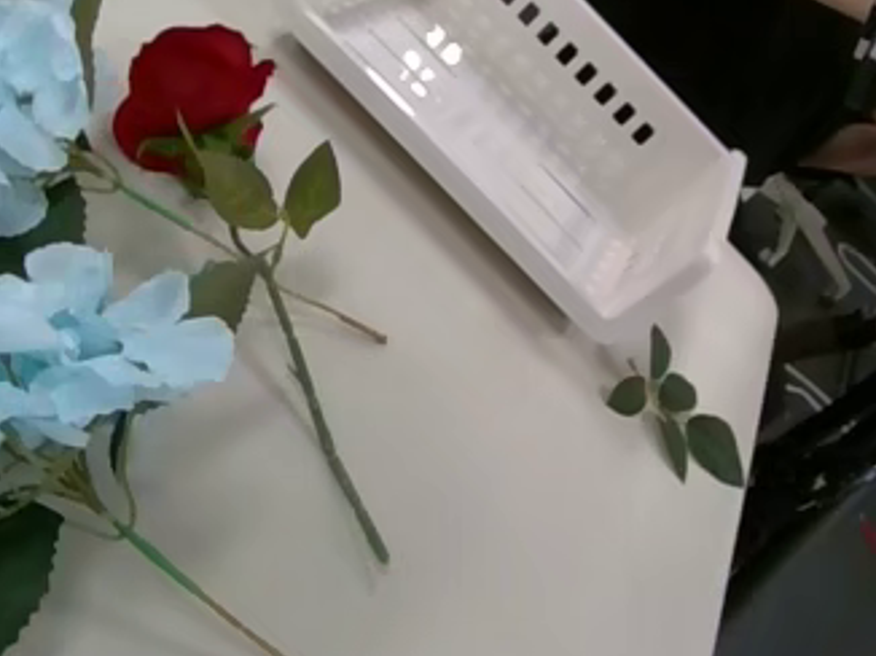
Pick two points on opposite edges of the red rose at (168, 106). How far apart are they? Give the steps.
Actual size ≈ 9.0 cm
Opposite edges: (124, 151), (240, 35)
Apparent size = √((240 − 124)² + (151 − 35)²) = 164 px
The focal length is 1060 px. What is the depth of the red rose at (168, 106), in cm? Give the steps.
Depth = focal length × actual size / apparent size = 1060 × 9.0 / 164 = 58.2 cm
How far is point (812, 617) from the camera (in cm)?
229.2
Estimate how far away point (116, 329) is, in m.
0.365
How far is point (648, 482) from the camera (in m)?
0.737
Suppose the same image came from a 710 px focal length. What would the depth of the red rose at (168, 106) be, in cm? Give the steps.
Depth = focal length × actual size / apparent size = 710 × 9.0 / 164 = 39.0 cm
